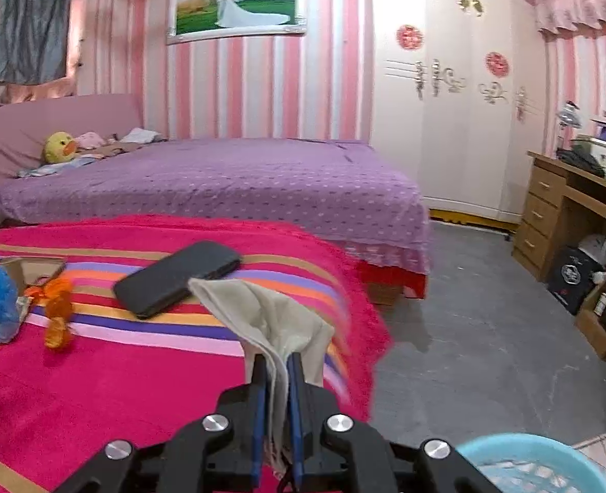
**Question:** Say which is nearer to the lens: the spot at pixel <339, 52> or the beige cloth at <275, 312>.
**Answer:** The beige cloth at <275, 312>.

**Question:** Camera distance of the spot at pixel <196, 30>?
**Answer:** 241.5 cm.

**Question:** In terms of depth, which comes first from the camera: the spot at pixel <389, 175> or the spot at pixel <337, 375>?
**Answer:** The spot at pixel <337, 375>.

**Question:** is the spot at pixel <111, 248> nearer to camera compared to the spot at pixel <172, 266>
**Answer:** No.

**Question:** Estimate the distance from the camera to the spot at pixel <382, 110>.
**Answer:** 212.8 cm.

